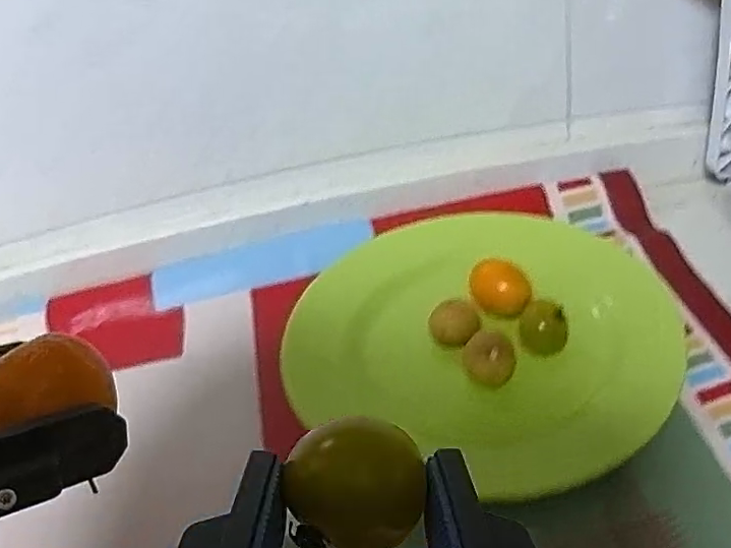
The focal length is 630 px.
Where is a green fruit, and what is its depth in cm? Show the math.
Pixel: (353, 486)
Opposite edges: (305, 435), (414, 529)
Size in pixels = √((414 - 305)² + (529 - 435)²) = 144 px
True size ≈ 2.6 cm
Depth = focal length × true size / size in pixels = 630 × 2.6 / 144 = 11.4 cm
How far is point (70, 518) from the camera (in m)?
0.29
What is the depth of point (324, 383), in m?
0.32
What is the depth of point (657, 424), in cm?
26.1
